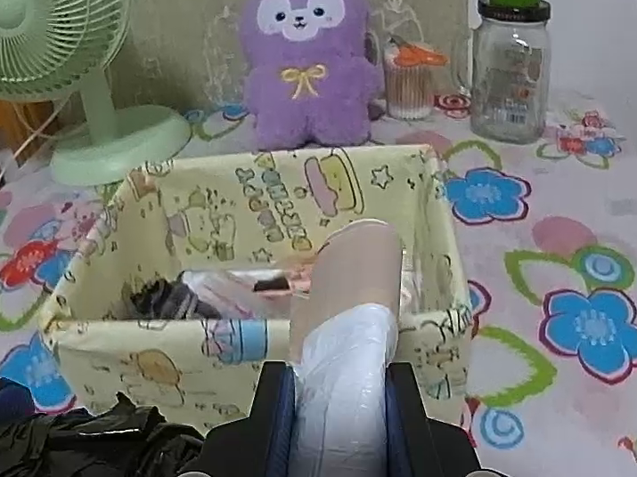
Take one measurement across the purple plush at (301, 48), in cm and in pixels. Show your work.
True size ≈ 12.2 cm
Opposite edges: (246, 53), (363, 43)
Size in the image = sqrt((363 - 246)^2 + (53 - 43)^2) = 117 px
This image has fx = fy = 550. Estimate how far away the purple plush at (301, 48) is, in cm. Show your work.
Distance from the camera = focal length * true size / size in the image = 550 * 12.2 / 117 = 57.4 cm
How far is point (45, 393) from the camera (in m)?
0.321
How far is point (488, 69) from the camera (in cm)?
50.3
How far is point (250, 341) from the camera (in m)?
0.219
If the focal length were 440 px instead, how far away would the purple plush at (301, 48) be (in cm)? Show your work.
Distance from the camera = focal length * true size / size in the image = 440 * 12.2 / 117 = 45.9 cm
